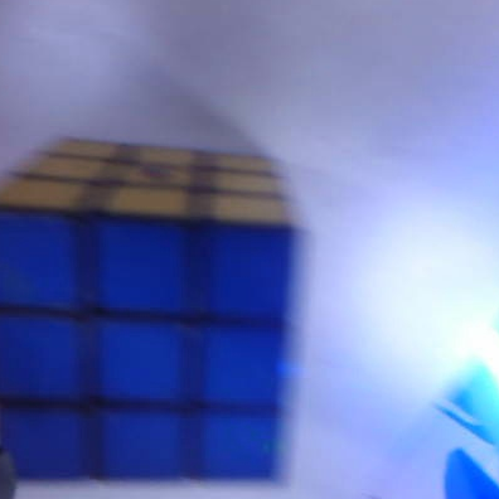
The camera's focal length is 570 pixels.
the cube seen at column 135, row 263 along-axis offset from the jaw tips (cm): 2.2
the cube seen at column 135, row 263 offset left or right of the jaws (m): left by 0.017
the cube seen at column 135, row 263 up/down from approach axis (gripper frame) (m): up by 0.023
